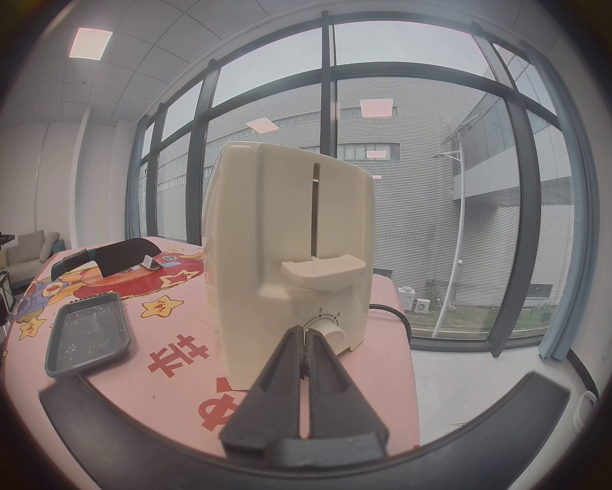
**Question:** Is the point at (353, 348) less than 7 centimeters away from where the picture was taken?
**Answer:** no

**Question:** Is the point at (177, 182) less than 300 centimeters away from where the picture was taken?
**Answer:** yes

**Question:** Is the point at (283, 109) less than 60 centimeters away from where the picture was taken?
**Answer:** no

